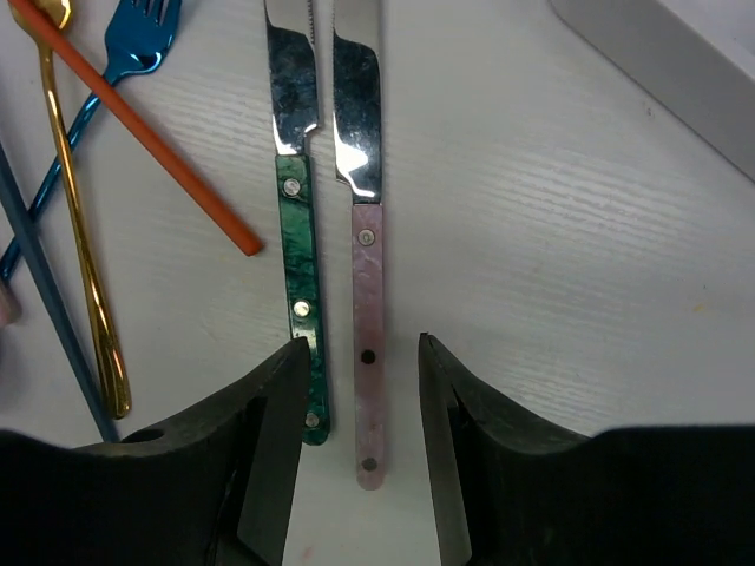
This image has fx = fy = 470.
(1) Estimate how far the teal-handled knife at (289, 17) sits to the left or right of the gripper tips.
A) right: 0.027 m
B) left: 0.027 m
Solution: B
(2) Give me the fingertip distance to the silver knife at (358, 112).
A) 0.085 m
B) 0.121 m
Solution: A
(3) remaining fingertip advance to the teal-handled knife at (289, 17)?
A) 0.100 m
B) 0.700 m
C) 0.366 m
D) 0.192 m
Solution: A
